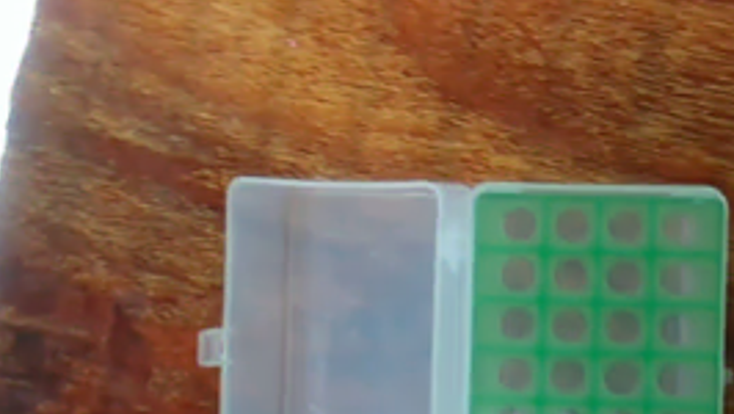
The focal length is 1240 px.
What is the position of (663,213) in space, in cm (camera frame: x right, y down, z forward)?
(9.8, 0.2, 40.3)

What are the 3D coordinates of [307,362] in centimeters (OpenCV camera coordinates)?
(-2.4, 6.3, 50.9)

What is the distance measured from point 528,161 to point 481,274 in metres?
0.142

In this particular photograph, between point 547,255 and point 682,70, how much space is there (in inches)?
6.50

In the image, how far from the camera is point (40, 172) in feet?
1.870

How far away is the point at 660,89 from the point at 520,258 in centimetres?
16.2

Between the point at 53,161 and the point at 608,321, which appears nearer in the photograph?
the point at 608,321

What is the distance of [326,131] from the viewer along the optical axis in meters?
0.553

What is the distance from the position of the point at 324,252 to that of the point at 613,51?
15.6cm

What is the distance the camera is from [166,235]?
0.564 m

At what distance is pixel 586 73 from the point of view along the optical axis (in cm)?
53.8

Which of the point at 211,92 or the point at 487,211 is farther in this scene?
the point at 211,92

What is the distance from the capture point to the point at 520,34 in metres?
0.541

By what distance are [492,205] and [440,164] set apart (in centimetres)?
13.9

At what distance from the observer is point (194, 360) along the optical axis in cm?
56.4

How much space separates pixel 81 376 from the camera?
1.872ft

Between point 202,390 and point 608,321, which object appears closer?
point 608,321

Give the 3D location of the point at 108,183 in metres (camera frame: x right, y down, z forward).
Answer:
(-0.113, -0.011, 0.566)

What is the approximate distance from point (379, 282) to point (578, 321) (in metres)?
0.119

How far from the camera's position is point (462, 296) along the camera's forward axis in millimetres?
418

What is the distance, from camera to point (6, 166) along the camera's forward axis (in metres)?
0.572
